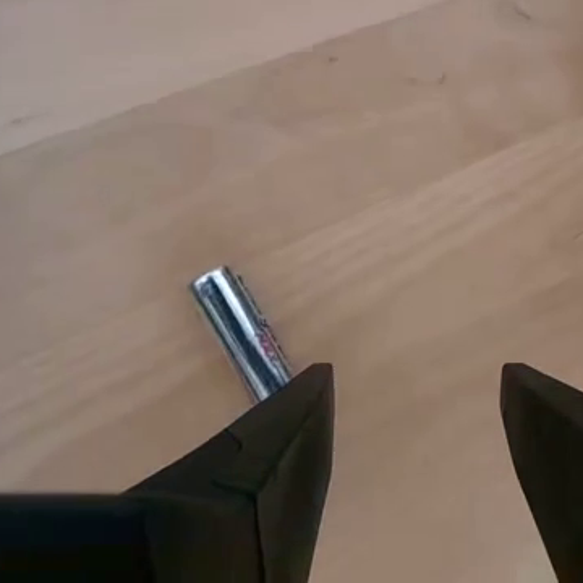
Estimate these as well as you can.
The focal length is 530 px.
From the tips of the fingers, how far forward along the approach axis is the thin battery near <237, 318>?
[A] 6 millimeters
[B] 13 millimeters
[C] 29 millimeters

[C] 29 millimeters

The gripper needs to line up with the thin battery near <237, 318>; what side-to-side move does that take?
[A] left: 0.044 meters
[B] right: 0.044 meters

[A] left: 0.044 meters

